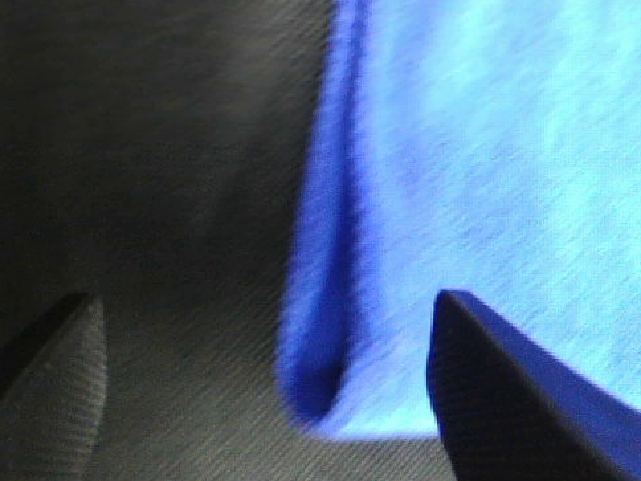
claw tip to the towel at column 499, row 153 distance:
7.5 cm.
